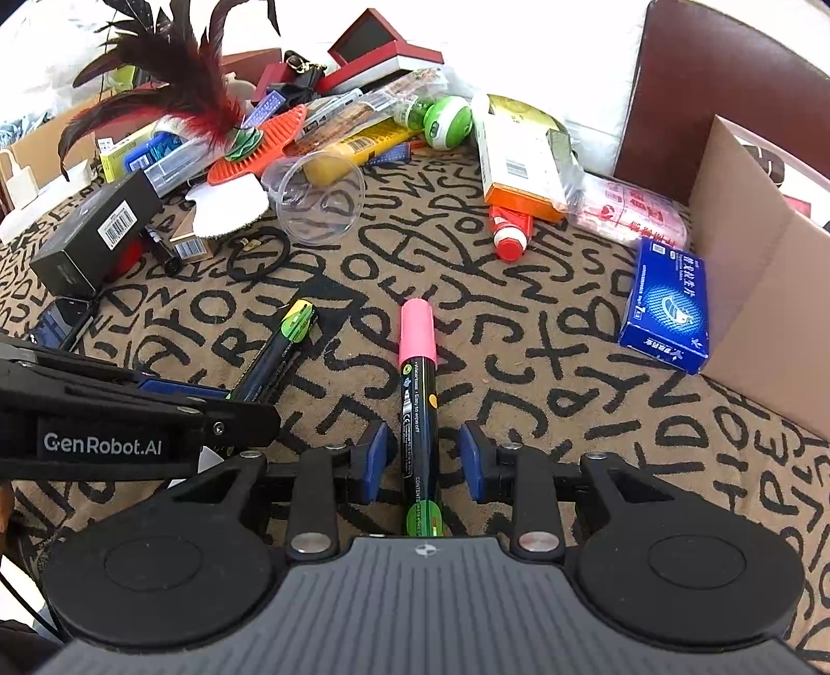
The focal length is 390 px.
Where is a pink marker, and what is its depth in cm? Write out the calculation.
Location: (416, 350)
Edge pixels: (401, 418), (436, 417)
Span in the image = sqrt((436 - 401)**2 + (418 - 417)**2) = 35 px
Actual span ~ 1.5 cm
Distance from the camera = focal length * actual span / span in the image = 390 * 1.5 / 35 = 16.7 cm
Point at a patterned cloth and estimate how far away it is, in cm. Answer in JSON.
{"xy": [531, 359], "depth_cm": 20.3}
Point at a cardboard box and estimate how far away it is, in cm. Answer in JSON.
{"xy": [750, 294], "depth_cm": 14.8}
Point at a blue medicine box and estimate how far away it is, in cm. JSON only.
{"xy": [667, 320], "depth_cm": 20.1}
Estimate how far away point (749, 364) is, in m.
0.169
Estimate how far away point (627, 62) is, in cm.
31.5
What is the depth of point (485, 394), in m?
0.187
